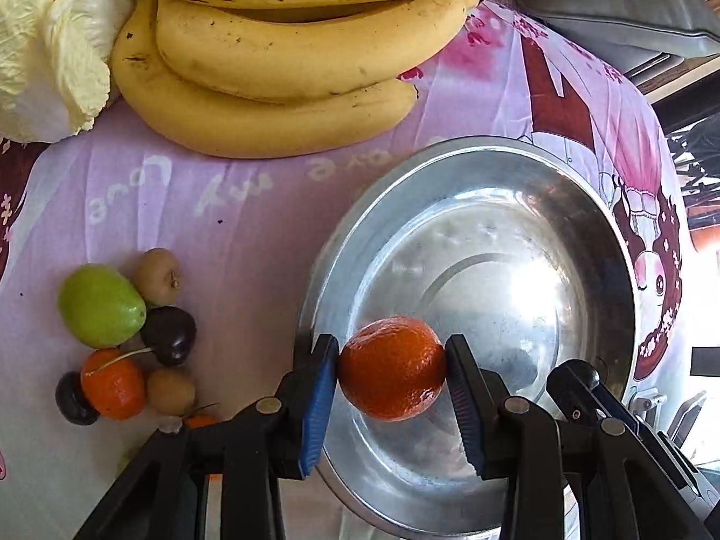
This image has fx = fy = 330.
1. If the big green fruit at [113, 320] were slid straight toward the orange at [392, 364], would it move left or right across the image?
right
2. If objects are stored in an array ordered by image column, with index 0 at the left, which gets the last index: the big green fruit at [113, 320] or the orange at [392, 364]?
the orange
